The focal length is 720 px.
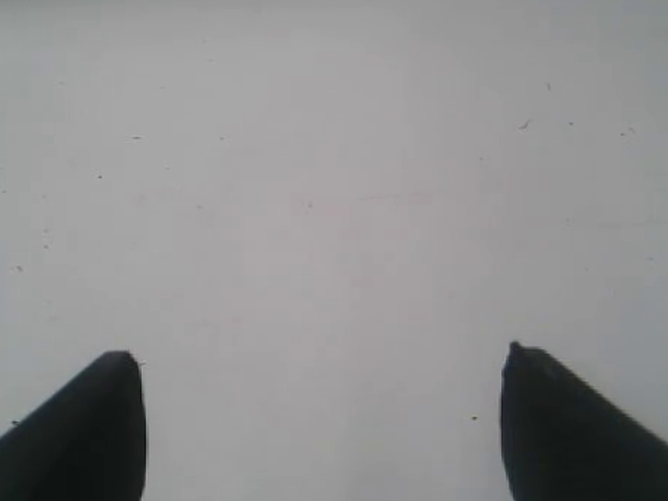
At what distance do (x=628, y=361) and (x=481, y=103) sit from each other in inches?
6.46

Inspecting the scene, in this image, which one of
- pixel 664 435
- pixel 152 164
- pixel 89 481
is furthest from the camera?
pixel 152 164

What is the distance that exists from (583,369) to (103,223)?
0.673 feet

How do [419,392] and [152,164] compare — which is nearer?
[419,392]

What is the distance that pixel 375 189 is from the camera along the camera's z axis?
1.108 ft

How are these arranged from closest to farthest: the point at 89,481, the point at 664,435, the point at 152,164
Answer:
the point at 89,481
the point at 664,435
the point at 152,164

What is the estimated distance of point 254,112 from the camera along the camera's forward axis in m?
0.38

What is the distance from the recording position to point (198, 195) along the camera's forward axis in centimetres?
33.1

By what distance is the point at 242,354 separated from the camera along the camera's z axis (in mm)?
278

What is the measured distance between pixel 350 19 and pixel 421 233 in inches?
7.40

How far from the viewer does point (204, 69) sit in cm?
40.3

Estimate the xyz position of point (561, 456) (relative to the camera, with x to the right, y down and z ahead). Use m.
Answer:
(0.030, 0.027, 0.099)

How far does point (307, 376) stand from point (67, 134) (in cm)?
18.3

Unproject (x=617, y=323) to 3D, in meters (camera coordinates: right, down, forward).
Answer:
(0.111, 0.028, 0.292)

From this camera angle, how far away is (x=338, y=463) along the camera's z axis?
0.831ft

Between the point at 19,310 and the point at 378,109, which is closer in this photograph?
the point at 19,310

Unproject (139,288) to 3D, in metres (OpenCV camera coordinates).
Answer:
(-0.078, 0.015, 0.292)

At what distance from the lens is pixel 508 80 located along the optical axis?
1.324 feet

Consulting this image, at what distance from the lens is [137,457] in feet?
0.38

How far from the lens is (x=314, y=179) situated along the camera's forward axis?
13.46 inches

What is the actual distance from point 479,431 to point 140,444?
170mm

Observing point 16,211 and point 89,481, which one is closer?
point 89,481

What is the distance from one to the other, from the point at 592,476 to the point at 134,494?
0.222ft
